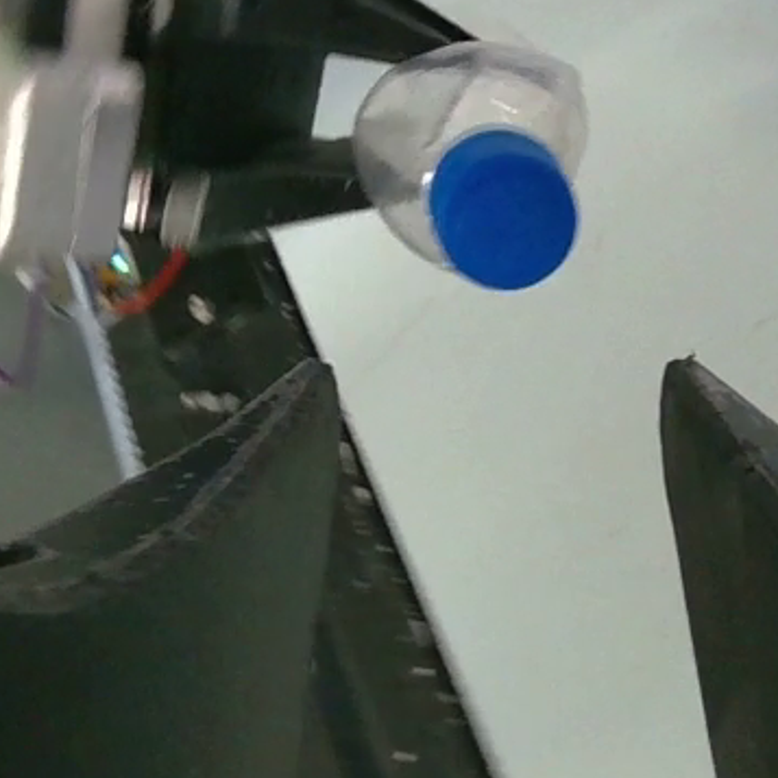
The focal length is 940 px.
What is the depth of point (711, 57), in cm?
54.0
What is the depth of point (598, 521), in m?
0.46
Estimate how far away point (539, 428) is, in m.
0.49
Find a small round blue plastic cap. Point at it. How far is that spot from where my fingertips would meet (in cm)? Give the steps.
Where the fingertips would meet: pixel (497, 376), depth ≈ 14.9 cm
Small round blue plastic cap: pixel (504, 205), depth ≈ 18.5 cm
Forward = object depth - fingertip depth = 18.5 - 14.9 = 3.6 cm
Right of the fingertips ≈ 0.1 cm
Down from the fingertips ≈ -2.9 cm
Distance = √(forward² + right² + down²) = √(3.6² + 0.1² + (-2.9)²) = 4.6 cm
